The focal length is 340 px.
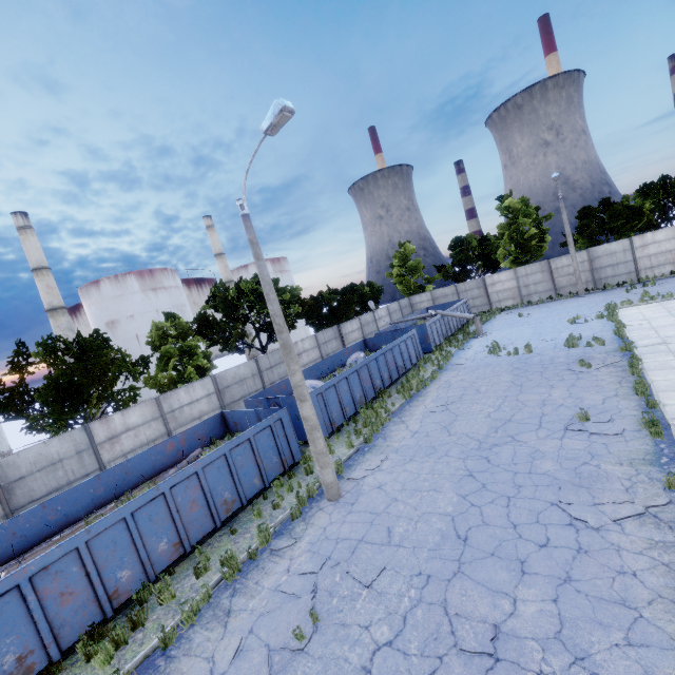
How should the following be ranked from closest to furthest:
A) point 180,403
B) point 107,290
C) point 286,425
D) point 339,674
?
point 339,674 < point 286,425 < point 180,403 < point 107,290

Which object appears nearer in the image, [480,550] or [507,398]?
[480,550]

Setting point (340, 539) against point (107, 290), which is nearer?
point (340, 539)

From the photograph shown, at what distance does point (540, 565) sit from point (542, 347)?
14.9 metres

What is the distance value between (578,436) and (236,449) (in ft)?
33.6

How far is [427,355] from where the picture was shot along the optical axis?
24375 mm

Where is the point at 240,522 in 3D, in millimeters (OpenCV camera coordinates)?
(-2944, 5647, 10297)

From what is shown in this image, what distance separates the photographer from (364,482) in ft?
34.3

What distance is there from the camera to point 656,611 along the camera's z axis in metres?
4.88

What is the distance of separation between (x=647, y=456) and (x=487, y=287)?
2912 centimetres

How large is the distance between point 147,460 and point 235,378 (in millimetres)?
7167

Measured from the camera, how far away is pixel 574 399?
38.5ft

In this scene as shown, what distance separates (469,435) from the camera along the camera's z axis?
11430 mm

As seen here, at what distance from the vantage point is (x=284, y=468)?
12336 millimetres

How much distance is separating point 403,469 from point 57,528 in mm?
10872

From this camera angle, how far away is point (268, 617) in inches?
264

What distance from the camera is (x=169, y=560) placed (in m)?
8.88

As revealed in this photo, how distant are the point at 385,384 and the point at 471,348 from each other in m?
7.67

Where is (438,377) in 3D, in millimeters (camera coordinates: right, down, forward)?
(5502, 2161, 18438)

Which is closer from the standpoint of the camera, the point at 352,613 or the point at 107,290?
the point at 352,613

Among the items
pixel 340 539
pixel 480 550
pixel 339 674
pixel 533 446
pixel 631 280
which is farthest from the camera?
pixel 631 280

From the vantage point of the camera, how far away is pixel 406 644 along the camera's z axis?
5430 mm

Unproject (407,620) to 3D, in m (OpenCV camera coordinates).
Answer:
(1.21, 4.88, 5.81)
